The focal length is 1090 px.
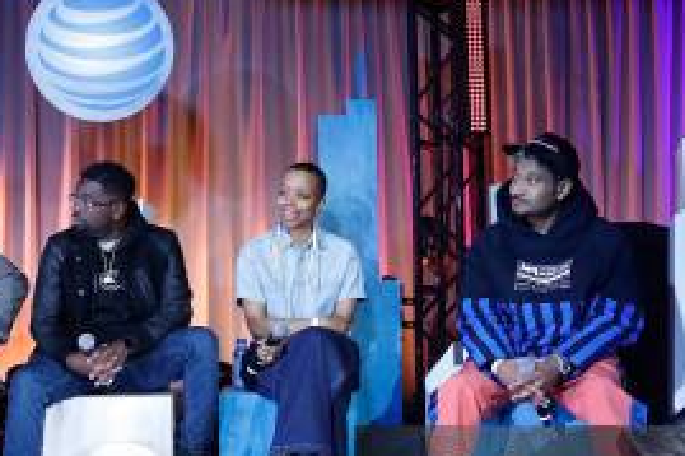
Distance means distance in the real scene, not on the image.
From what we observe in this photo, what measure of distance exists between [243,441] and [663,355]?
1.27 meters

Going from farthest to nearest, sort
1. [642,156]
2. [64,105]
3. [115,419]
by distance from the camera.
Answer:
[642,156] > [64,105] > [115,419]

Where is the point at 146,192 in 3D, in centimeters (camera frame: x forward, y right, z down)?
(717, -130, -24)

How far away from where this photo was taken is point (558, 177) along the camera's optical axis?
2.88 m

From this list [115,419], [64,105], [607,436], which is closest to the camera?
[607,436]

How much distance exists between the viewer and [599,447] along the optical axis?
2631 millimetres

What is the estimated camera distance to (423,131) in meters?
7.25

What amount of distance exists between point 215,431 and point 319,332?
0.44 m

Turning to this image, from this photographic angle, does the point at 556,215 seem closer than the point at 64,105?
Yes

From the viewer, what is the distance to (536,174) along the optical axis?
2.87 meters

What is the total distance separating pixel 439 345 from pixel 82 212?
3311mm

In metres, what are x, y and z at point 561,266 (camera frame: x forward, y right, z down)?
(2.85, 0.55, 0.10)

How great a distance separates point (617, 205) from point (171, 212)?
2.86 m

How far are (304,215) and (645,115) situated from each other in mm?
4247

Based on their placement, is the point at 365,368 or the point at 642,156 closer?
the point at 365,368

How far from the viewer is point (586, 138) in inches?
288

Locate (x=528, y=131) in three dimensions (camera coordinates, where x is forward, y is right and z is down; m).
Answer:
(7.34, 1.19, -0.61)

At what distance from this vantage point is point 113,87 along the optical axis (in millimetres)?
5716

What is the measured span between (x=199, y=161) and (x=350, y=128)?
3258 millimetres

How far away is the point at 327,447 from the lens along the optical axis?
10.1 ft

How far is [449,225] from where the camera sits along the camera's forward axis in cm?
665

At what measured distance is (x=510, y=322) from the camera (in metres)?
2.87

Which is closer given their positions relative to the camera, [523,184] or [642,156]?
[523,184]
